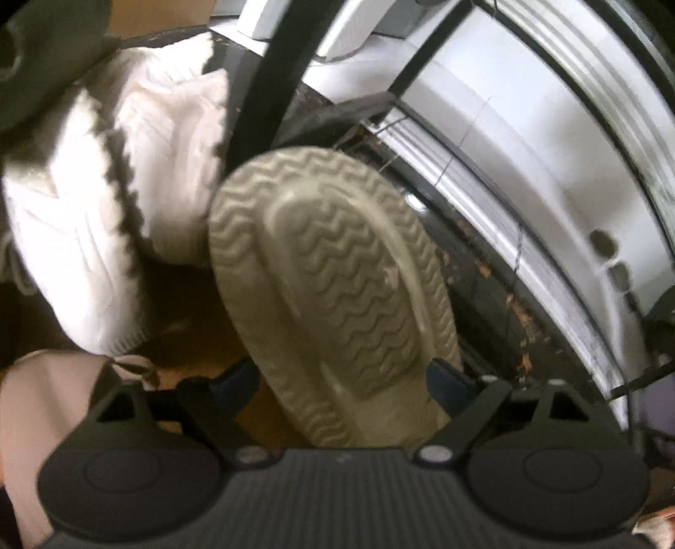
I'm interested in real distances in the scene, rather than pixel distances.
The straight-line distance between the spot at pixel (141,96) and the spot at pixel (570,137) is 60.9 in.
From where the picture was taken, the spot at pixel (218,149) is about 4.4 in away.
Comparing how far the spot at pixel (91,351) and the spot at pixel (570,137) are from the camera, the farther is the spot at pixel (570,137).
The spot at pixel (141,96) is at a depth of 4.3 in.
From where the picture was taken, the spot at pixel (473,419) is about 2.8 in away.
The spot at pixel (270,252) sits 4.6 in from the camera.
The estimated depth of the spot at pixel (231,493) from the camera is 1.9 in.
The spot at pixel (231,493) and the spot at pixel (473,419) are 2.3 in apart.
